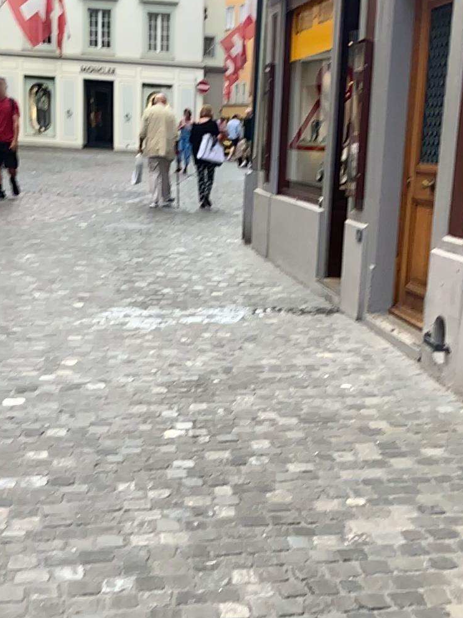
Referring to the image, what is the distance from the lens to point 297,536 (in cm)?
334

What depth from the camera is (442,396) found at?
490 centimetres

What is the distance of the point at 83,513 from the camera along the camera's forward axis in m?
3.54

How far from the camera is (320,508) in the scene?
11.8ft

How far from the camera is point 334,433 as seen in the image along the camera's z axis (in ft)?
14.3
